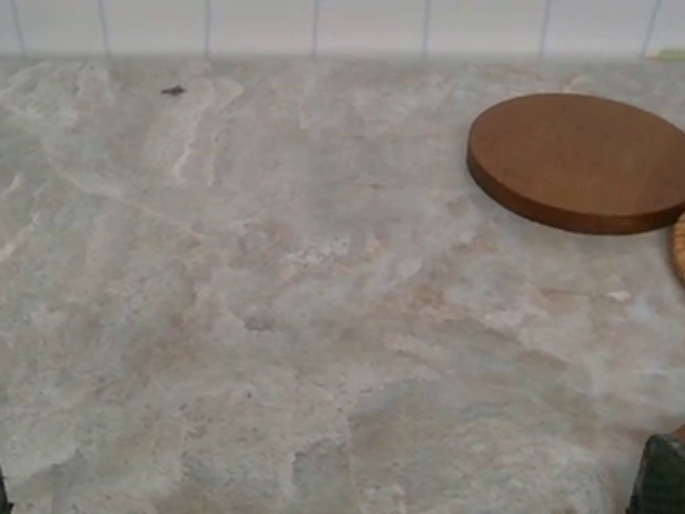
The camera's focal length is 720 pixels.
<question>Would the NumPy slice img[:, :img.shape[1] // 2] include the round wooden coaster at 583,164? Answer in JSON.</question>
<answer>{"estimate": "no"}</answer>
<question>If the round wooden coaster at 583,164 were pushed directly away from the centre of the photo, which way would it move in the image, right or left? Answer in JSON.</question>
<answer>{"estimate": "right"}</answer>
